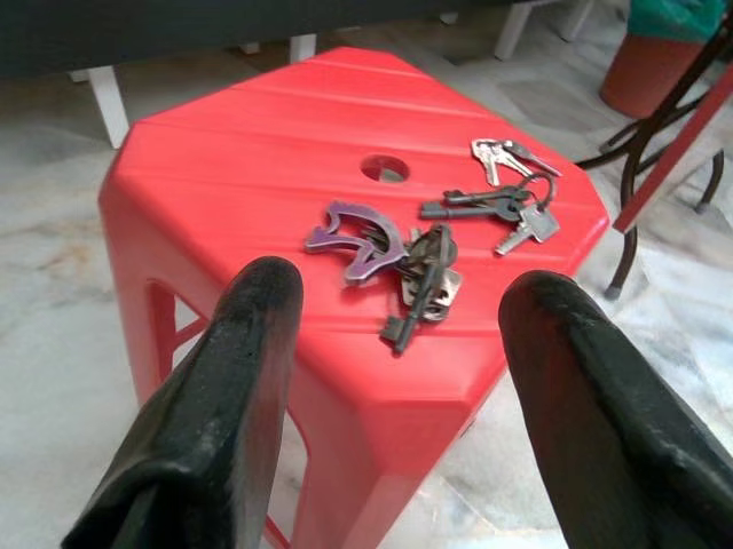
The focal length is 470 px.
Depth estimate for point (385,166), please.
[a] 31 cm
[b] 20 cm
[a] 31 cm
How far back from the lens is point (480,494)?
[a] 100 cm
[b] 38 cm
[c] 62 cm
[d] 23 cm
[c] 62 cm
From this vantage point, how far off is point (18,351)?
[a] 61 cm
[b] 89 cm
[a] 61 cm
